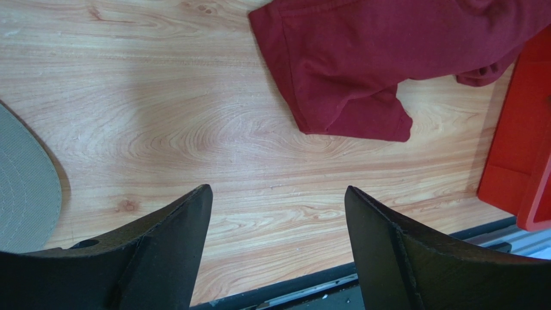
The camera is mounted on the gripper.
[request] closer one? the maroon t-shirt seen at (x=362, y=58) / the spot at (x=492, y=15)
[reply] The maroon t-shirt seen at (x=362, y=58)
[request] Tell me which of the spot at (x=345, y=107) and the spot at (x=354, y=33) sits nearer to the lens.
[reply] The spot at (x=354, y=33)
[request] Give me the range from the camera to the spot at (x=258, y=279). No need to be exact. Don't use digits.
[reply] Three hundred one millimetres
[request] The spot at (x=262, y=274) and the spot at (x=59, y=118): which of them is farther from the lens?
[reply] The spot at (x=262, y=274)
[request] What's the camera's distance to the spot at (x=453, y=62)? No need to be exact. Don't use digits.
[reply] Two hundred sixty-four millimetres
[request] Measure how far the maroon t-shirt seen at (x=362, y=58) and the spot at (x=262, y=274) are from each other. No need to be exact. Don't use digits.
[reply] Two hundred thirty-seven millimetres
